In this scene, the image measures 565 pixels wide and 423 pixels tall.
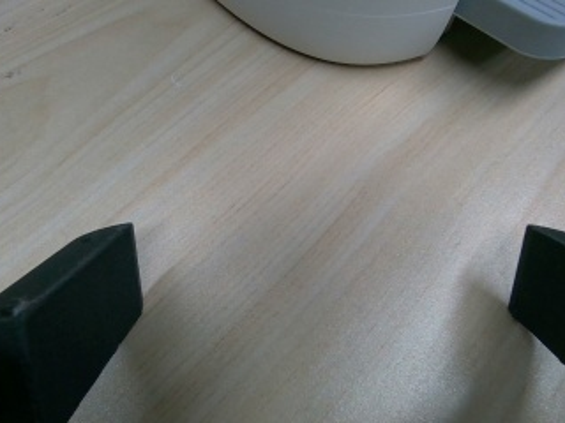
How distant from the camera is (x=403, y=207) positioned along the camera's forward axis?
11.0 centimetres

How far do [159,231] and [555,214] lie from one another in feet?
0.370

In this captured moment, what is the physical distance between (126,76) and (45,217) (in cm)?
5.6

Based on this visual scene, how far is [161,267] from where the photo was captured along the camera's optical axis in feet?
0.339

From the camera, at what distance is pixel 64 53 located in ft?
0.461

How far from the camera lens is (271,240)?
0.106 metres

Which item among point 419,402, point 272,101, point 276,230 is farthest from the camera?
point 272,101

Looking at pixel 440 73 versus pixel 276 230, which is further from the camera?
pixel 440 73

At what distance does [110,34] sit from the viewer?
5.70 inches

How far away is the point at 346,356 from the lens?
92 mm

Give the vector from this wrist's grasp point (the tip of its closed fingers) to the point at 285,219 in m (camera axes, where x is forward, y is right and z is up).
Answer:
(-0.004, -0.011, 0.005)

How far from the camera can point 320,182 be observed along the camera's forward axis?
11.4 cm

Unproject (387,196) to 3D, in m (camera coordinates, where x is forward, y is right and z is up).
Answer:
(0.111, 0.031, 0.004)

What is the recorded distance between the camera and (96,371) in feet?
0.235

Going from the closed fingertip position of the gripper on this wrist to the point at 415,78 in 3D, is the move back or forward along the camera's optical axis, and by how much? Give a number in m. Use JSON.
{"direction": "forward", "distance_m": 0.019}

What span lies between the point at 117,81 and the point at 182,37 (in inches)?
1.17

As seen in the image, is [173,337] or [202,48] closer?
[173,337]

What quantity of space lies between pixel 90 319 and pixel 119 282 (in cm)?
1.0

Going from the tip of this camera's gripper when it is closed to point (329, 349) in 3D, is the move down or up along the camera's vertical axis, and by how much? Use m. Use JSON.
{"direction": "down", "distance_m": 0.026}

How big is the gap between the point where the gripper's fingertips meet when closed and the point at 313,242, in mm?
9

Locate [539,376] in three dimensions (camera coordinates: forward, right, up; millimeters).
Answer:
(89, 61, -39)

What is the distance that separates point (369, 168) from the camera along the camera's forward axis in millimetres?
116

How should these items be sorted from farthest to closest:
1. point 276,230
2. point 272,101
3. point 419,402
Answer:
point 272,101 > point 276,230 > point 419,402

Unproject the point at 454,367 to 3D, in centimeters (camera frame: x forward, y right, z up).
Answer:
(9.0, 4.1, -3.7)

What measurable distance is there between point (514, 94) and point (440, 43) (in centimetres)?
3.3

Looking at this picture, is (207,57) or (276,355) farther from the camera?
(207,57)

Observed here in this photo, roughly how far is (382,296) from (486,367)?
29 millimetres
